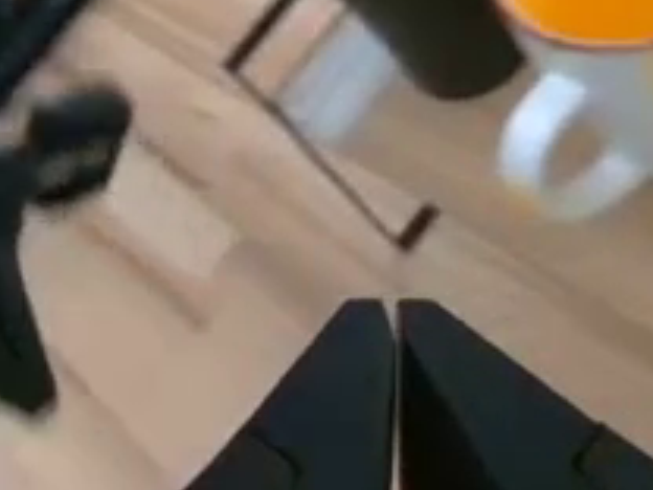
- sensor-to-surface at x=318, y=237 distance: 611 millimeters.
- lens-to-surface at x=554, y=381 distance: 501 millimeters.
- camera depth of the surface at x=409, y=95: 427 millimeters.
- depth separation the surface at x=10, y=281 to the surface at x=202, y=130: 374 millimeters.
